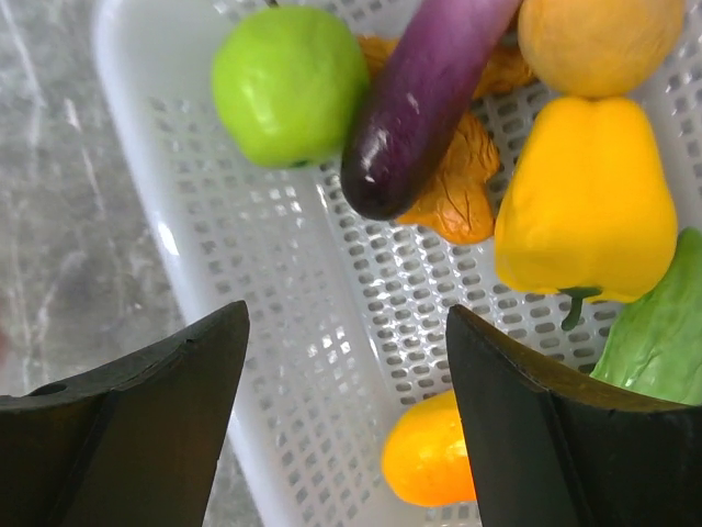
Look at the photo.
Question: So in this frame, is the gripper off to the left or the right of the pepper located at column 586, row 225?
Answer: left

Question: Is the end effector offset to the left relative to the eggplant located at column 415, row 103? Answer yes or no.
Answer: yes

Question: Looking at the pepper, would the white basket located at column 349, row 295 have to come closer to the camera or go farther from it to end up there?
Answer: closer

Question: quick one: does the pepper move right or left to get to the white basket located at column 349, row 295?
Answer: left

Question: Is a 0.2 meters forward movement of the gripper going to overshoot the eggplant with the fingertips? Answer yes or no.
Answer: yes

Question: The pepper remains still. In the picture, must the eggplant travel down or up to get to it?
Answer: down

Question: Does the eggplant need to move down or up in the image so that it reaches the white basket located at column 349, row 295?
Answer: down

